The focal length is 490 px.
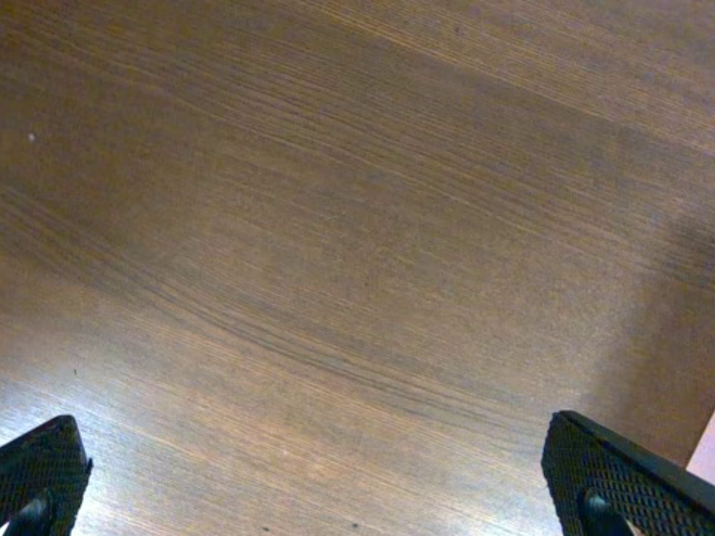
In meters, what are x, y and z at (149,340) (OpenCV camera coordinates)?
(-0.175, 0.061, 0.393)

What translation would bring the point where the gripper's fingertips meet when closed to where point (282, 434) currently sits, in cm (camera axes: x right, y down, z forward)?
(-5.5, 10.3, 30.1)

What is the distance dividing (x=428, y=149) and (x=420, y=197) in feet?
0.127

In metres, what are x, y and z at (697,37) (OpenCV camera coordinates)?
(0.264, -0.179, 0.394)

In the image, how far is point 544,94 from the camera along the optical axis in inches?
15.49

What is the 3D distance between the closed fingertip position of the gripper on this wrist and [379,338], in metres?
0.303

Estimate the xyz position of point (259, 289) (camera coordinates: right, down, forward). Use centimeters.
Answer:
(-8.1, 1.8, 39.4)

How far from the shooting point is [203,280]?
39.3 centimetres

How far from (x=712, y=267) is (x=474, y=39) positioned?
0.852 feet

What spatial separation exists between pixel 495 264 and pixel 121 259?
0.308 m

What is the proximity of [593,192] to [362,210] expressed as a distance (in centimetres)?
18.3

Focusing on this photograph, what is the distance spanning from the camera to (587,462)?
0.084 m

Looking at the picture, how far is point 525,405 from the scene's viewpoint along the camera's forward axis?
39.8 cm

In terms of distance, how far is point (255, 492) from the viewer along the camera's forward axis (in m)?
0.397

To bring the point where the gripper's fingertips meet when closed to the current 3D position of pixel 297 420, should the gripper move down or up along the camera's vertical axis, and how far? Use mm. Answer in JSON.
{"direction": "down", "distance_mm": 92}

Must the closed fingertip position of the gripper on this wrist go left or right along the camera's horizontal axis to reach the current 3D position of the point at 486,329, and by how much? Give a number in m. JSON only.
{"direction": "right", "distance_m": 0.110}

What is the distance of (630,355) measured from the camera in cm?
39.8

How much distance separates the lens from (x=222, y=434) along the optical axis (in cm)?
39.5

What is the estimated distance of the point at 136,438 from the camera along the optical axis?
1.295ft

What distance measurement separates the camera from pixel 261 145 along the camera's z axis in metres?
0.392

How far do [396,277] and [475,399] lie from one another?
0.117 meters

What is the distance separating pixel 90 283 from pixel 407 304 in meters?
0.266
